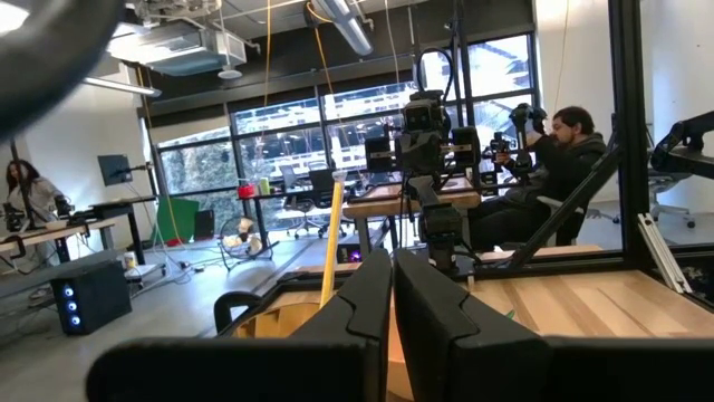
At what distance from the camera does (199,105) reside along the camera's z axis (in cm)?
486.5

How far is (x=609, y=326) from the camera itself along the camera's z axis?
49.6 centimetres

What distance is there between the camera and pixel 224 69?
452.3cm

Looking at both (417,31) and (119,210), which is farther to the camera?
(417,31)

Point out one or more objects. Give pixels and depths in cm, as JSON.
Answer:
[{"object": "person", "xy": [569, 156], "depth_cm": 203.5}]

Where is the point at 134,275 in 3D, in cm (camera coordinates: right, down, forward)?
(-228.6, 71.8, 364.1)

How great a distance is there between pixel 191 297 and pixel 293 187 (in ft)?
5.712

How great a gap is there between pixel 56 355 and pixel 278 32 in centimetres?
396.6

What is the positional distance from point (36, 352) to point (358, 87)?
152.53 inches

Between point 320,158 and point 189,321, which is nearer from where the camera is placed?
point 189,321

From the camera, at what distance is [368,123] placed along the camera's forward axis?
14.670 ft

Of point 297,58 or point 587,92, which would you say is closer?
point 587,92

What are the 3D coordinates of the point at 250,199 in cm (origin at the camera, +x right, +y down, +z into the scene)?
(-131.2, -6.3, 435.1)

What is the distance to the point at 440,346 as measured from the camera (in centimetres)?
6.4

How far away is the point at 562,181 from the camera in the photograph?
2.038 meters

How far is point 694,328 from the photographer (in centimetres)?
46.6

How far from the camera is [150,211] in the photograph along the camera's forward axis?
4421 mm

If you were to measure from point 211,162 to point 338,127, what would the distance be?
1.861m
